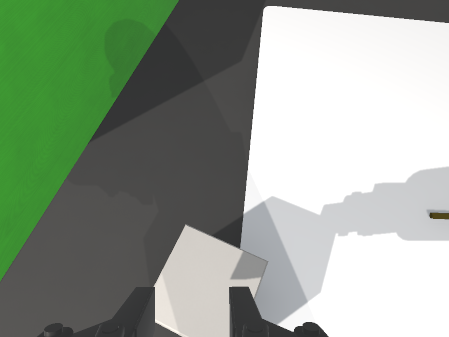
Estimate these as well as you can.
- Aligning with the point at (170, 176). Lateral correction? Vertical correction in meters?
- Left by 0.025 m, then up by 0.037 m.
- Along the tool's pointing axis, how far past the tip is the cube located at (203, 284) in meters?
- 0.036 m.
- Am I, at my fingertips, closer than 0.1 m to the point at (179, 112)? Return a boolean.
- False
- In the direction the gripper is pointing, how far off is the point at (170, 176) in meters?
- 0.121 m.
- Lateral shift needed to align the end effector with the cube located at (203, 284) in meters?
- Right by 0.003 m.
